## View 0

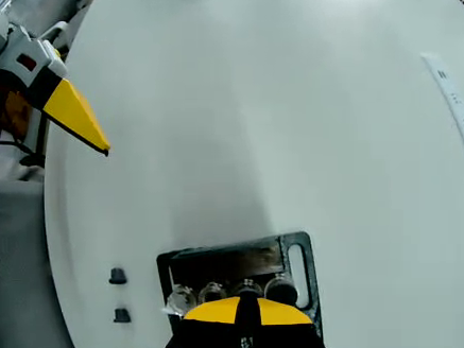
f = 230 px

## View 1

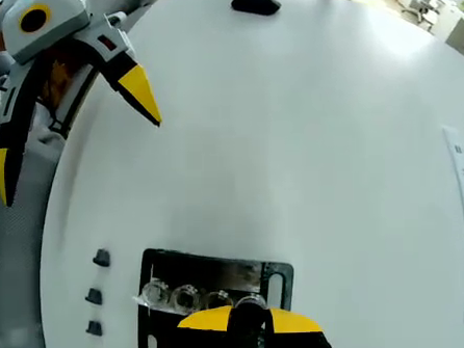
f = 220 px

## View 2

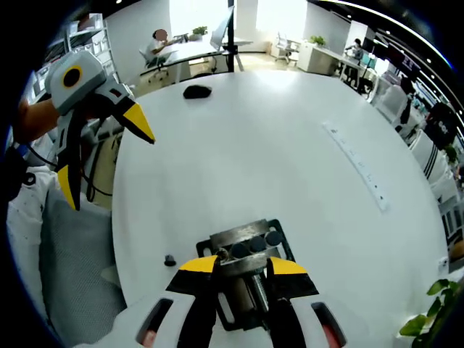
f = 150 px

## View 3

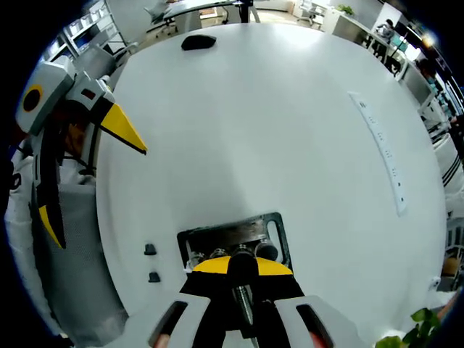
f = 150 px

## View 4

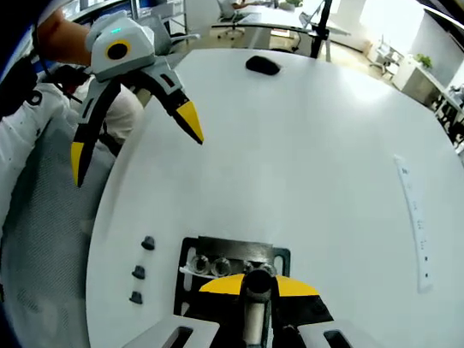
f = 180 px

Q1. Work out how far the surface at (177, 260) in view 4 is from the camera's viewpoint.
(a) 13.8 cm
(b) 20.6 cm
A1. b

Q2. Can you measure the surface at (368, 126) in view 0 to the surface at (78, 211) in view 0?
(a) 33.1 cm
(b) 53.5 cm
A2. a

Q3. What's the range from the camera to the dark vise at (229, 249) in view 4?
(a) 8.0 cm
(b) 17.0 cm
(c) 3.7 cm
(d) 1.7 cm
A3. b

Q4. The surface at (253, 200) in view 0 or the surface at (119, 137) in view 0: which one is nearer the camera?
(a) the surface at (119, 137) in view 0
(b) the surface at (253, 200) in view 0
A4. b

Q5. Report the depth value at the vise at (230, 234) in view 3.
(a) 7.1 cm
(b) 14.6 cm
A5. b

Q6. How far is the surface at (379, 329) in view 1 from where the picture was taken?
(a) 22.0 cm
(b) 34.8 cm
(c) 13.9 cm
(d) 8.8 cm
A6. c

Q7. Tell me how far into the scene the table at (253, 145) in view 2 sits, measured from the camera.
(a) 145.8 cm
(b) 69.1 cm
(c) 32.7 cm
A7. c

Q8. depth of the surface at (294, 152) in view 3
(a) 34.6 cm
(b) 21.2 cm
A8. b

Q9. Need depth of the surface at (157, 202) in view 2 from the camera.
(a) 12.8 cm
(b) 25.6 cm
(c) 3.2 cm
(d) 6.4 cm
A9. b

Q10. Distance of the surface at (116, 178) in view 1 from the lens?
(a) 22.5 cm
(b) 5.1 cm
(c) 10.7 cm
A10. a

